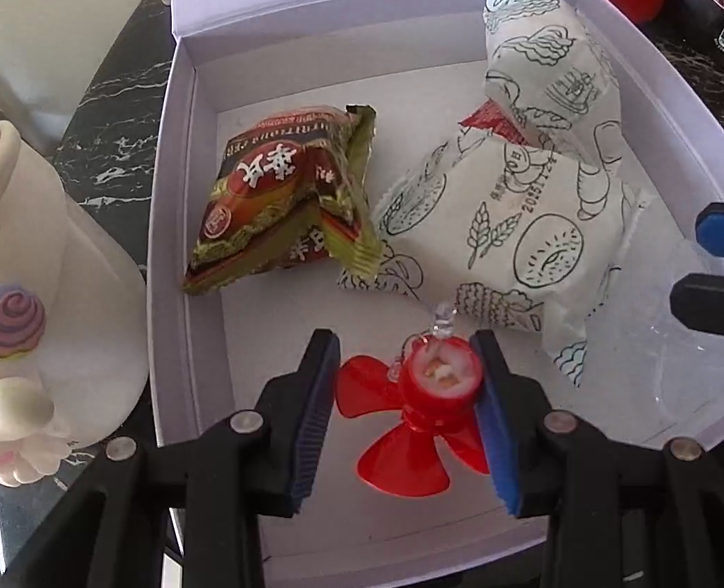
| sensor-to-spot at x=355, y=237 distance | 11.9 cm |
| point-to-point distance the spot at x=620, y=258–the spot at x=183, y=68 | 20.3 cm |
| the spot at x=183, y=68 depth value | 16.9 cm |
